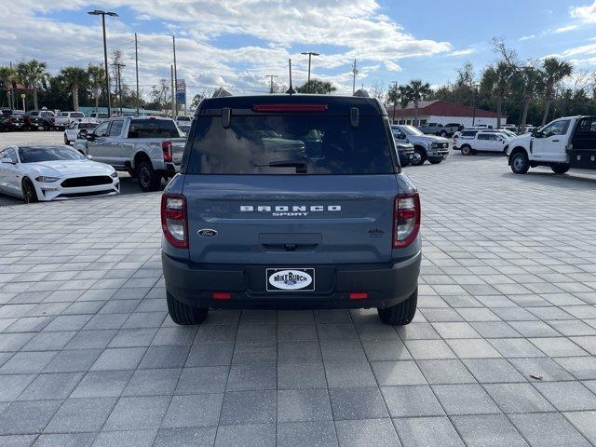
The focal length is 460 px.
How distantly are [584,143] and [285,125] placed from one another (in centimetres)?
1565

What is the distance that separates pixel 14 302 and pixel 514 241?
22.9 ft

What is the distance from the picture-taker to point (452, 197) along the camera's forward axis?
12.4 meters

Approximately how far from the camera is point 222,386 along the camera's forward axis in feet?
10.6

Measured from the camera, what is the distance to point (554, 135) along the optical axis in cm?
1655

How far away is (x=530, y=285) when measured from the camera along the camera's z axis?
536cm

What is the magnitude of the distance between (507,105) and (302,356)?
8268cm

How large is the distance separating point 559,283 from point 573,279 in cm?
29

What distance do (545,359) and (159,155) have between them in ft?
35.2

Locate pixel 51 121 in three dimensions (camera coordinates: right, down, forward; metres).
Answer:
(-27.08, -11.21, 51.03)

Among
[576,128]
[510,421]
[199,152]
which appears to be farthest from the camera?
[576,128]

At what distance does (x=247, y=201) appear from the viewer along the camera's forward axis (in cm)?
321

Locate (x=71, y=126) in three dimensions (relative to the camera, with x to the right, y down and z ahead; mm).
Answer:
(-16521, -7090, 33812)

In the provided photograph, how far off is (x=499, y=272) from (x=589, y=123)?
12.6m

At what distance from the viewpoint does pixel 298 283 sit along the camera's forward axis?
10.8ft

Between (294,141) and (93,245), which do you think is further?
(93,245)

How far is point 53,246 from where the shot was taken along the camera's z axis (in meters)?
7.03

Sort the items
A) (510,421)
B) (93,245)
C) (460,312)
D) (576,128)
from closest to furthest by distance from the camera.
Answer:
(510,421) < (460,312) < (93,245) < (576,128)

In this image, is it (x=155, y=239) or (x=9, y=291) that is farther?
(x=155, y=239)

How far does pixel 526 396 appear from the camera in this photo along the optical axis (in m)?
3.12

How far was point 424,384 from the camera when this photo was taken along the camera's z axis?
3264 mm

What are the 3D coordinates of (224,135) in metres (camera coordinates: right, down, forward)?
(-0.53, -0.64, 3.37)
